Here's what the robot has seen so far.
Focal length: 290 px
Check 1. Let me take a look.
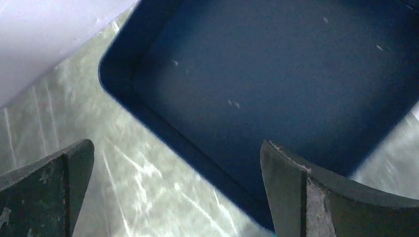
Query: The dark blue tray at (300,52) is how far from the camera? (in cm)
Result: about 23.6 cm
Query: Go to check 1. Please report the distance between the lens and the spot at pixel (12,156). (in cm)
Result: about 30.0 cm
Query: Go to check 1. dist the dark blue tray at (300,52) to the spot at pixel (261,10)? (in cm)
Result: about 4.7 cm
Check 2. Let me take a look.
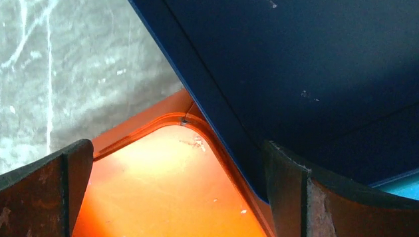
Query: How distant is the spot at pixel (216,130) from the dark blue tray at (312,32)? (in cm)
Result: about 7.7 cm
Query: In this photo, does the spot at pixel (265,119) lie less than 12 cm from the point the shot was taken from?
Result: no
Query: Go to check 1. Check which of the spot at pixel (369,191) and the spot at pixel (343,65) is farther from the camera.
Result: the spot at pixel (343,65)
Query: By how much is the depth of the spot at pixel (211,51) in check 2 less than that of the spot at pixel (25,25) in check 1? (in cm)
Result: 4.9 cm
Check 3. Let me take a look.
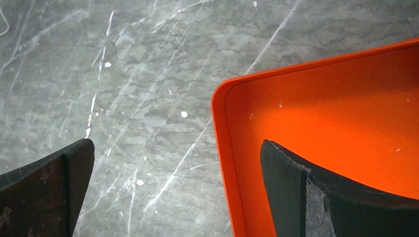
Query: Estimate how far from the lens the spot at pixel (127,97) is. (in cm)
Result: about 32.5 cm
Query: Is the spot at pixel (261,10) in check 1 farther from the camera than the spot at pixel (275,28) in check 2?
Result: yes
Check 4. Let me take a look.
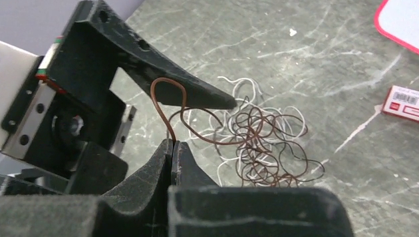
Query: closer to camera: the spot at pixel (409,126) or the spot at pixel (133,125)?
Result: the spot at pixel (409,126)
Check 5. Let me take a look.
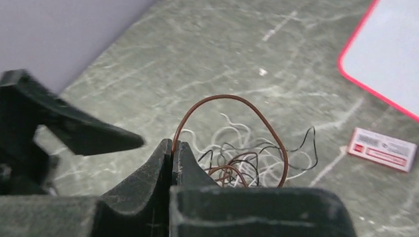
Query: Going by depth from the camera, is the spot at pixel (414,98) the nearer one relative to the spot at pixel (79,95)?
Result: yes
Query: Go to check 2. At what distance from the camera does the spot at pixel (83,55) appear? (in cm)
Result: about 19.0 cm
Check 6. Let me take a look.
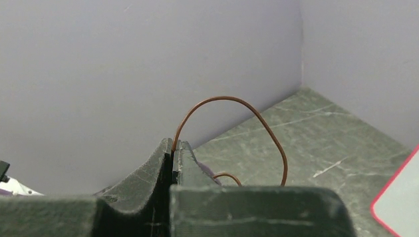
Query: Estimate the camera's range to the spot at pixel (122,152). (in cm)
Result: about 79.4 cm
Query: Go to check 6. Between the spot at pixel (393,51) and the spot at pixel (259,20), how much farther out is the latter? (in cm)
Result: about 14.8 cm
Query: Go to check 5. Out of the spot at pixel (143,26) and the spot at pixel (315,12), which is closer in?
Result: the spot at pixel (315,12)
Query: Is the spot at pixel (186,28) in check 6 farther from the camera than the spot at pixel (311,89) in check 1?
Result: yes
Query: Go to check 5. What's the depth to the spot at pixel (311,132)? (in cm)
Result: about 44.3 cm
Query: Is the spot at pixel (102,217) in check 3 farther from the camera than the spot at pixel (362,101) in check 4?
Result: no
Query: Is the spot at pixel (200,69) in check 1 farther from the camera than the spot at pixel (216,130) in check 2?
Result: yes
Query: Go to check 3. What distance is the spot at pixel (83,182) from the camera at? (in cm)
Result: about 13.2 cm
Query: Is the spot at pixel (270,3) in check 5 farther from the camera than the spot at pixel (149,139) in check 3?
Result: yes
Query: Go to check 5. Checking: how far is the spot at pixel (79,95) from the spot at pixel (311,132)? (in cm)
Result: about 48.1 cm
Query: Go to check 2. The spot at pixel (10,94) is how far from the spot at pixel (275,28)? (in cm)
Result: about 20.0 cm
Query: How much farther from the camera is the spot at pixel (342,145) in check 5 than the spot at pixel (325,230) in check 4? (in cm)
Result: 39.1 cm
